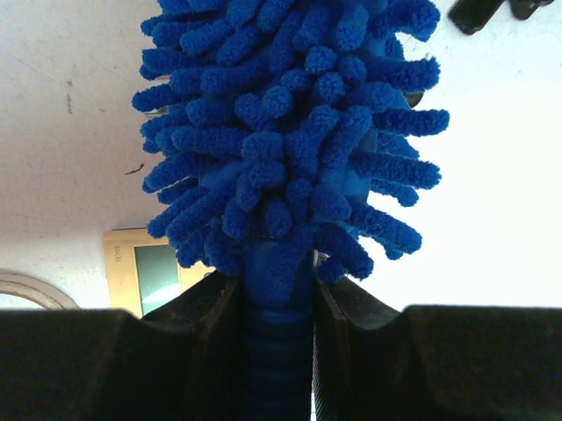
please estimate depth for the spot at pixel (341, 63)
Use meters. 0.097 m.
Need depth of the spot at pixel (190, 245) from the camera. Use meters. 0.111 m.
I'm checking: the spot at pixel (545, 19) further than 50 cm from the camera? No.
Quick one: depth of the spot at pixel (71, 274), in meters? 0.206 m.
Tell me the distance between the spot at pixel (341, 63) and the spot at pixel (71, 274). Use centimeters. 19.7 cm.
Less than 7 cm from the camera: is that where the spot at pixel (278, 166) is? No.
